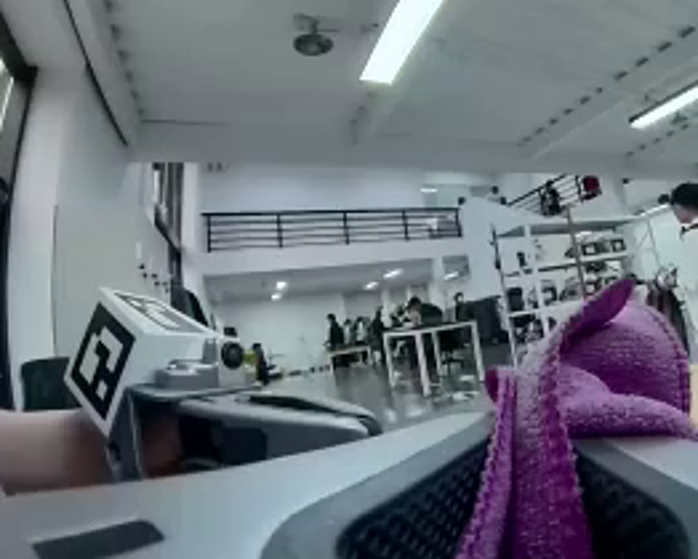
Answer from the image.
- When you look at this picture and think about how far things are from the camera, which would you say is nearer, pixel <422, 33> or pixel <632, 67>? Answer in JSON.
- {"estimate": "pixel <422, 33>"}
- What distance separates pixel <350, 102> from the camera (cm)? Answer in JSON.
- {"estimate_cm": 326}
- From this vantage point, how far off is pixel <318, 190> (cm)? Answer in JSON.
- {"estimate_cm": 495}
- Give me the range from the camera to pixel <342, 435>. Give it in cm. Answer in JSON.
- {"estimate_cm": 20}
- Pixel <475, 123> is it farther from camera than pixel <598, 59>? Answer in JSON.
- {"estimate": true}
